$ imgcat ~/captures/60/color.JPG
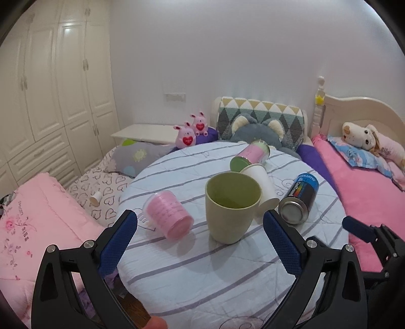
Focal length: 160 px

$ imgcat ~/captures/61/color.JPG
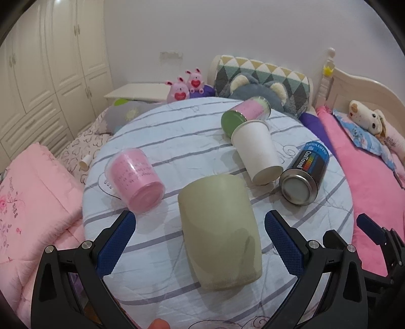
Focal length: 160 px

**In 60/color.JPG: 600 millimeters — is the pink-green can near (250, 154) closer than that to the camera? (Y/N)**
Y

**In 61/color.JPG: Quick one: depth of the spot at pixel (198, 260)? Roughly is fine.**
approx. 115 millimeters

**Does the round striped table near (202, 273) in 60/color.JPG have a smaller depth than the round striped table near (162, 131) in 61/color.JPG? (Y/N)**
Y

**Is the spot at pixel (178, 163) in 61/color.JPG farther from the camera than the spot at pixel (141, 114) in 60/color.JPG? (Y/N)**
N

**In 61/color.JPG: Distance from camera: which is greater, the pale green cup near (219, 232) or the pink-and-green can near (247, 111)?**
the pink-and-green can

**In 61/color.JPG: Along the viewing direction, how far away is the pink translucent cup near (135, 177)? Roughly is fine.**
approx. 169 millimeters

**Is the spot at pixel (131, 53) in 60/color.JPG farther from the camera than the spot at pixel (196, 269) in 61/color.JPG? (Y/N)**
Y

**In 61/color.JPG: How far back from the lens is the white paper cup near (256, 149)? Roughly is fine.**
approx. 210 millimeters

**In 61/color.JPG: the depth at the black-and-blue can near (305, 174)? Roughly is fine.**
approx. 167 millimeters

